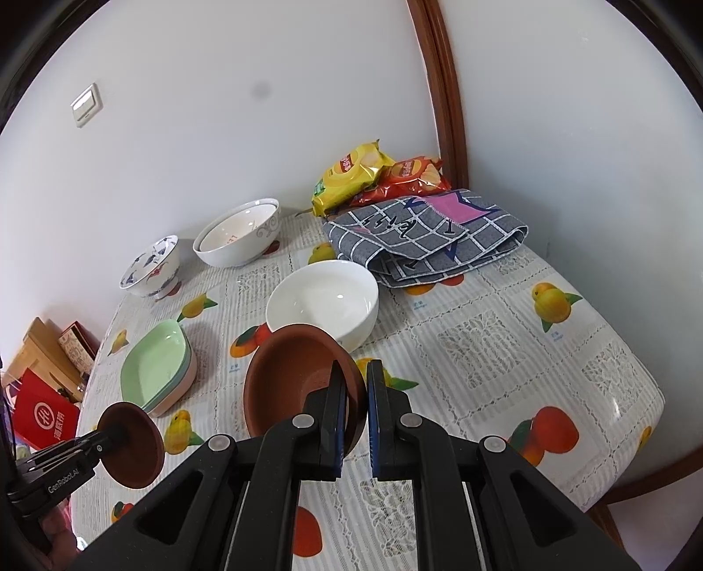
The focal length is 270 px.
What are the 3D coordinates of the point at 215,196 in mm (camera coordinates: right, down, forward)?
(-330, -239, 538)

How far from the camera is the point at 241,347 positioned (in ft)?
1.101

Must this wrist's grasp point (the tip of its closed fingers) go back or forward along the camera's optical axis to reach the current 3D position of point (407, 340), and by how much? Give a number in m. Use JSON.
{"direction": "forward", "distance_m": 0.163}

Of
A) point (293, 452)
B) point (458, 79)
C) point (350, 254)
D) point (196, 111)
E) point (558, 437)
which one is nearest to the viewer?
point (293, 452)

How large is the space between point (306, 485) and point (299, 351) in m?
0.155

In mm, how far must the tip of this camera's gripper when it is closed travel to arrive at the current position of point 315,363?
24

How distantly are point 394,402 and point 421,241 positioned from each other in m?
0.310

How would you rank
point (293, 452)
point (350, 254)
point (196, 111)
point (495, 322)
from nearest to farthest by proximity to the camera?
point (293, 452)
point (495, 322)
point (350, 254)
point (196, 111)

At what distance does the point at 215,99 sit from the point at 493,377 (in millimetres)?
685

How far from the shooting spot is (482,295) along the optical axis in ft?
1.010

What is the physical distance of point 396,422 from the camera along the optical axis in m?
0.078

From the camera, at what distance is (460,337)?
276 mm

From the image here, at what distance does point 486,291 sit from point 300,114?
514 millimetres

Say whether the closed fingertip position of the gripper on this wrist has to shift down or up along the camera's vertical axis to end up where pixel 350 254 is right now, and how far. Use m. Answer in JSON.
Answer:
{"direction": "up", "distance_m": 0.092}

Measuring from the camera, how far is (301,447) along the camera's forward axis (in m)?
0.070

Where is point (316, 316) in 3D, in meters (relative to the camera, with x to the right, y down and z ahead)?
(-0.050, 0.020, 0.326)

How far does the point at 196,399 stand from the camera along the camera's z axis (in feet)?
0.937

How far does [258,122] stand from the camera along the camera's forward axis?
0.466 m

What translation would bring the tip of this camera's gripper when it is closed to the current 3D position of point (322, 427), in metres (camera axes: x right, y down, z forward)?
(-0.012, 0.004, -0.052)

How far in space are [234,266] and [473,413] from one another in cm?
45.3

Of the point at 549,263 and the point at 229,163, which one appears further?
the point at 229,163

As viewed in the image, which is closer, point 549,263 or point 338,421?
point 338,421

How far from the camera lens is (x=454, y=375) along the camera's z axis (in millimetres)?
247

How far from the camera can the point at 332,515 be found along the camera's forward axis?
0.175 meters

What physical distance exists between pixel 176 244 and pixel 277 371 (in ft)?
1.639

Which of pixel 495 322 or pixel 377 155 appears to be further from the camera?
pixel 377 155

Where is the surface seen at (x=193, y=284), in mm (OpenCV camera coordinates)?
(-341, -31, 490)
